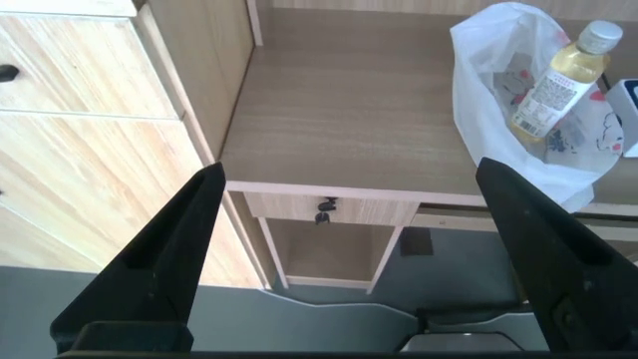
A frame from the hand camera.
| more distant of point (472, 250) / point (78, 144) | point (472, 250) |
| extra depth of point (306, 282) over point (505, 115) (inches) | 20.4 |
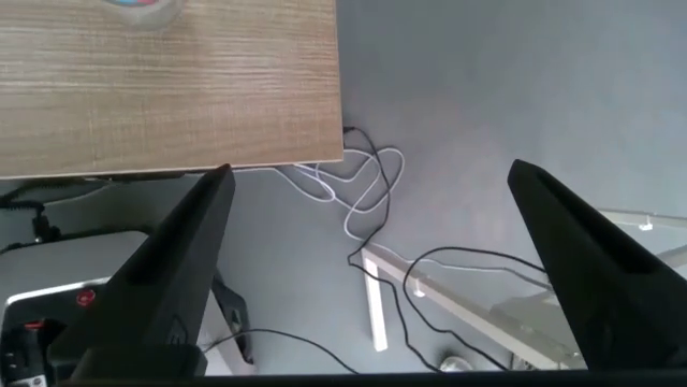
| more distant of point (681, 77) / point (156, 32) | point (681, 77) |
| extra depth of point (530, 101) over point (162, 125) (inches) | 42.7 |
